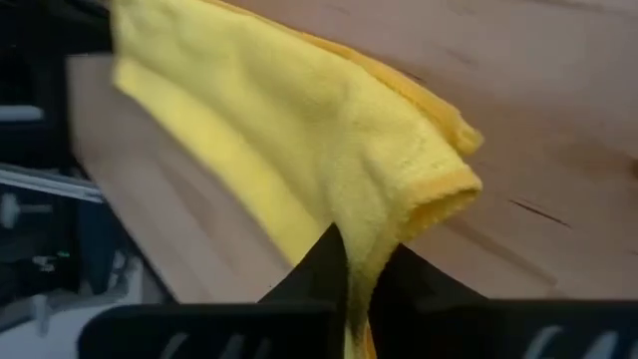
what is distance of the spot at pixel column 567, row 210 to the camera
[cm] No need to be exact. Answer in JSON.
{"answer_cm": 10}
what is distance of the spot at pixel column 29, row 116 to the camera
[cm] No need to be exact. Answer in JSON.
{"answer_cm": 43}
what is distance of the spot at pixel column 179, row 258 to the camera
[cm] No need to be exact. Answer in JSON.
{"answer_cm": 29}
what is distance of the spot at pixel column 51, row 121 to the camera
[cm] No need to be exact. Answer in JSON.
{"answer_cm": 44}
